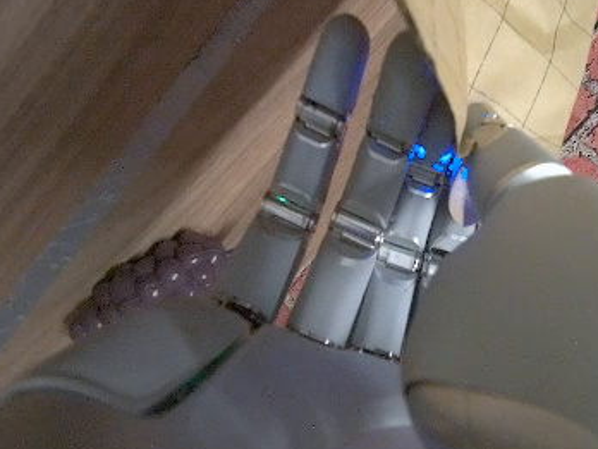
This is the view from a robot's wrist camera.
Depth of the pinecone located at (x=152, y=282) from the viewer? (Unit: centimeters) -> 32
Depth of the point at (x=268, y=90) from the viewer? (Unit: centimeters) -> 31
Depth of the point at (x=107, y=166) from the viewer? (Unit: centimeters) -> 28
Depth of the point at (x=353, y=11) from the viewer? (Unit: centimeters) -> 31
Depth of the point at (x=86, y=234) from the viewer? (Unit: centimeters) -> 31
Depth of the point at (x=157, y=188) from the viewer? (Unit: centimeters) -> 31
